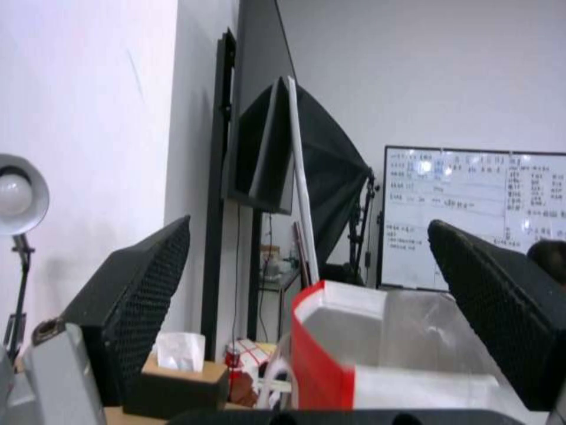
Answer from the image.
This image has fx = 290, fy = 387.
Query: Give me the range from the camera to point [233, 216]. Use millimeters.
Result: 1125 mm.
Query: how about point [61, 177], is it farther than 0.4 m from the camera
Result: Yes.
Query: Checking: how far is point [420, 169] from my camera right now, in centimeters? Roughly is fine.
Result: 240 cm.
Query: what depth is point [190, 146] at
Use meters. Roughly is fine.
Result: 0.92 m.
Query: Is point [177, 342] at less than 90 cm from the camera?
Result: Yes.
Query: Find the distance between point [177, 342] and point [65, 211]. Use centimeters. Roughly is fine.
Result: 48 cm.
